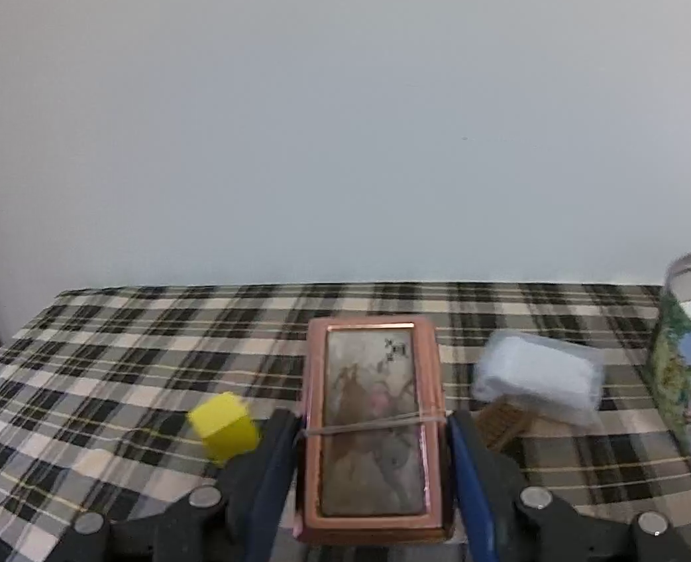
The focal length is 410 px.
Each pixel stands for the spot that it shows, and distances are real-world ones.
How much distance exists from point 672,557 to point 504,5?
1.260 feet

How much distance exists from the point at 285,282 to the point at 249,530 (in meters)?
0.36

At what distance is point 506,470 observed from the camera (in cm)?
8.2

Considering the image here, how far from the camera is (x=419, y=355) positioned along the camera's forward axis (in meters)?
0.12

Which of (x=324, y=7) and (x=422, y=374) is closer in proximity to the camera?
(x=422, y=374)

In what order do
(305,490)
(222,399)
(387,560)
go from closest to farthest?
1. (305,490)
2. (387,560)
3. (222,399)

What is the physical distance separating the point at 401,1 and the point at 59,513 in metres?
0.45

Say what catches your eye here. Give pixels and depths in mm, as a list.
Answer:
- pink case (373, 429): 106 mm
- bench (52, 396): 266 mm
- plain white wall (383, 97): 335 mm

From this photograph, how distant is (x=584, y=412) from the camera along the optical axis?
0.683 ft

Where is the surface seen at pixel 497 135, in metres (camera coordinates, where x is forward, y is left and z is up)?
(0.329, -0.134, 0.133)

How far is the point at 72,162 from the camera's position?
409mm

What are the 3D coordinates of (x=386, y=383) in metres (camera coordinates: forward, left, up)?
(0.116, -0.012, -0.030)

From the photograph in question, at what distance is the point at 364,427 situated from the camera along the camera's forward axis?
107 millimetres

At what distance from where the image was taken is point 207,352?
1.017 feet

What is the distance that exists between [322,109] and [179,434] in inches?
11.46

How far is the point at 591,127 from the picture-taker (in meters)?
0.30

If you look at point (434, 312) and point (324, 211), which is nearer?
point (434, 312)

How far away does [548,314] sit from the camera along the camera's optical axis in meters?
0.32
